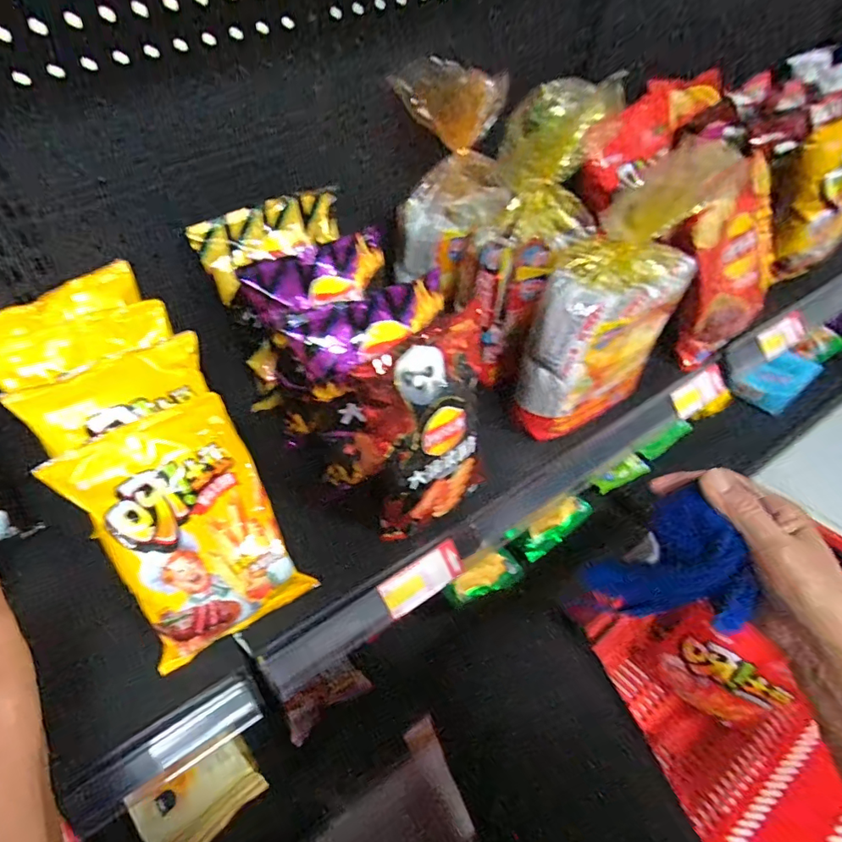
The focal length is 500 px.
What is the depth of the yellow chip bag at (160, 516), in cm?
43.6
